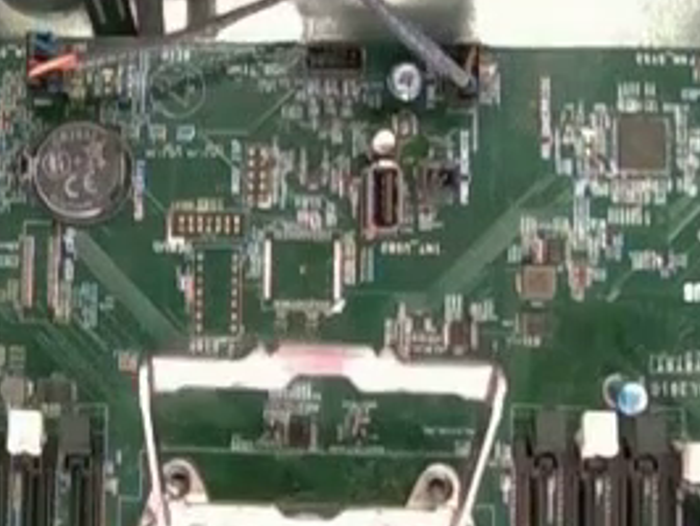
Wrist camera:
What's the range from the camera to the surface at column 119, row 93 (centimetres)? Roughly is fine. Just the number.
23
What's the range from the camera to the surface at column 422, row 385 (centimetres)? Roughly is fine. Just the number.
23
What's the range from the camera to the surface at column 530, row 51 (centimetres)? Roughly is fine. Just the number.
23
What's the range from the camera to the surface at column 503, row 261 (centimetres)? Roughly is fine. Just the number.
23
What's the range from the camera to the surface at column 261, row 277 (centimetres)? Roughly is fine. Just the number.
23
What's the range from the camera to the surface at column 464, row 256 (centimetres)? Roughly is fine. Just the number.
23
